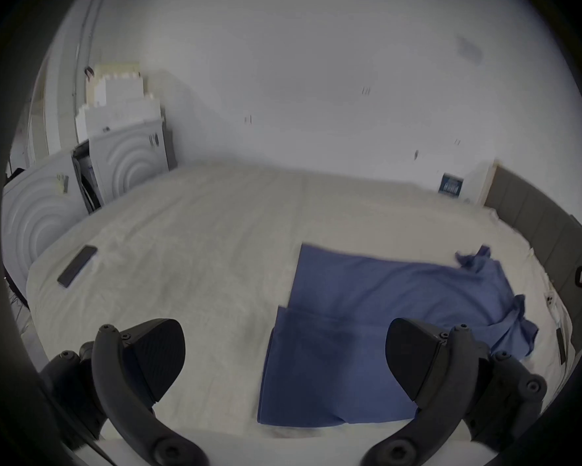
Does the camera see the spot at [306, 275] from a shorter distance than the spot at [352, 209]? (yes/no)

Yes.

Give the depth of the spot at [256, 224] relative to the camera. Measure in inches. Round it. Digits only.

19

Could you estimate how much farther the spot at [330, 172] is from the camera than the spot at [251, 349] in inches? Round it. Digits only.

31

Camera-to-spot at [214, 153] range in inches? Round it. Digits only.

43

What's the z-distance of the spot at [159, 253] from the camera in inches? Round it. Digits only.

14

